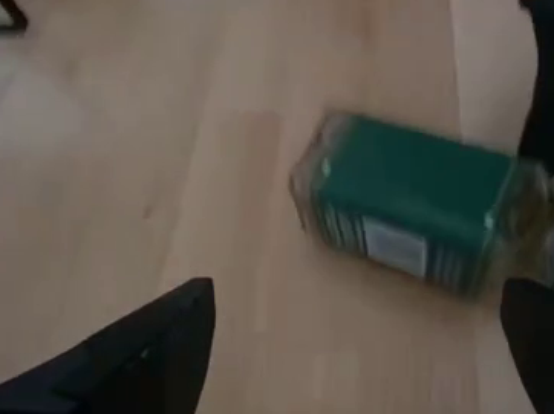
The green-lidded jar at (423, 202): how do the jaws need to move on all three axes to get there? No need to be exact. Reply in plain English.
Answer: I'd say 3 cm right, 0 cm up and 6 cm forward.
